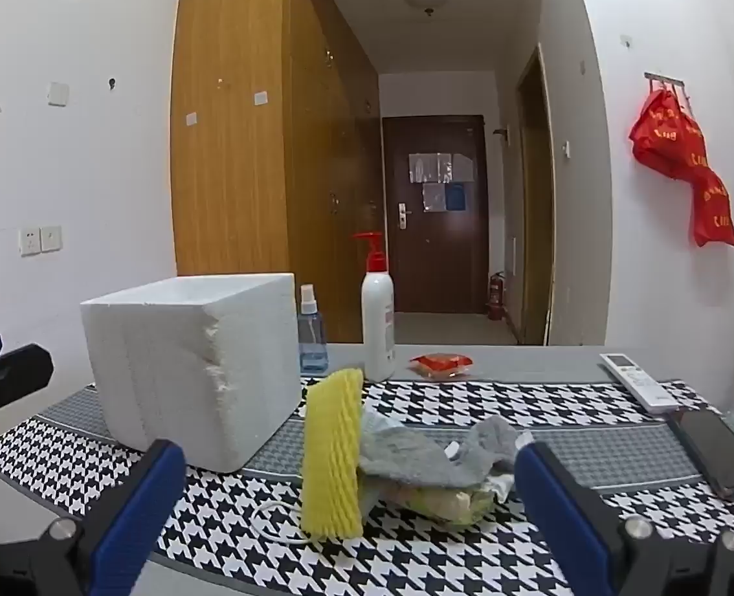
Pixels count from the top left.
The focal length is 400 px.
(1) What's the camera's distance to pixel (x=648, y=197)?
Solution: 1.17 meters
(2) checking depth order, pixel (x=166, y=23) or pixel (x=432, y=338) nearer the camera?
Solution: pixel (x=166, y=23)
(3) distance camera pixel (x=544, y=252)
Solution: 2.69 meters
(4) Camera distance of pixel (x=290, y=163)?
Solution: 1.60 meters
(5) How far into the scene is pixel (x=675, y=439), counting from the camera?
Solution: 0.32 meters
(6) I'm checking: pixel (x=607, y=37) further than 2.1 meters from the camera? Answer yes or no.
Solution: no
